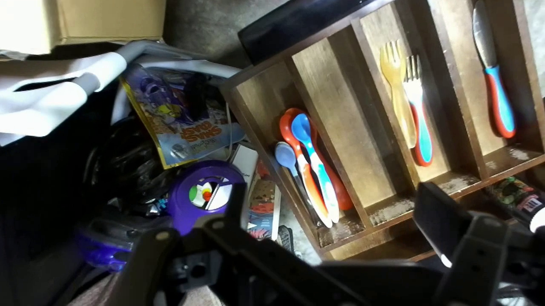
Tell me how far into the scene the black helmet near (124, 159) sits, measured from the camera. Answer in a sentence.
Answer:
The black helmet near (124, 159) is at a depth of 73.0 cm.
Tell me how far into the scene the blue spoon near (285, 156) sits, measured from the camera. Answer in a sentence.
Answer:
The blue spoon near (285, 156) is at a depth of 37.2 cm.
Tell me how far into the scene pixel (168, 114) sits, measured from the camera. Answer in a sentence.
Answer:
Pixel (168, 114) is at a depth of 76.4 cm.
